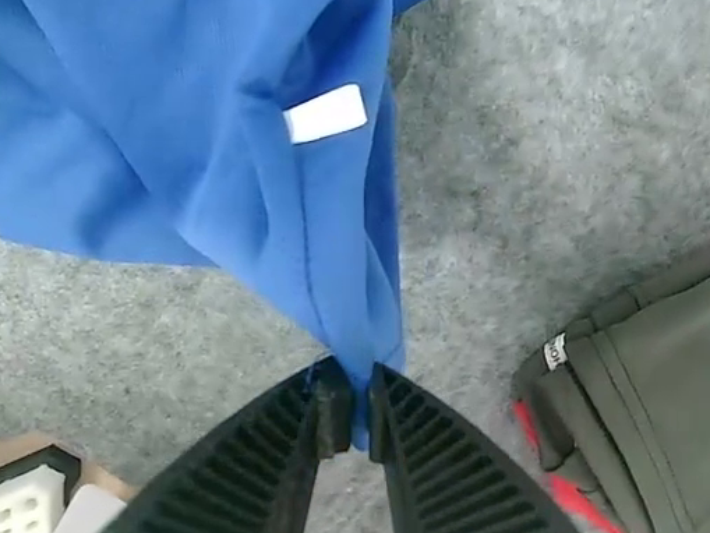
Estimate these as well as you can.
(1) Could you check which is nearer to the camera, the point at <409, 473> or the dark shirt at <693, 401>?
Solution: the point at <409, 473>
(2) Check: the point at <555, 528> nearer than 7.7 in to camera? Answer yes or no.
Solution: yes
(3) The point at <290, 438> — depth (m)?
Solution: 0.110 m
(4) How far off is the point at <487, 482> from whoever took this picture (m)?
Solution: 0.095 m
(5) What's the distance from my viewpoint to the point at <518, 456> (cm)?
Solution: 28.3 cm
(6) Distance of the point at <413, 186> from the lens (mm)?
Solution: 249 mm
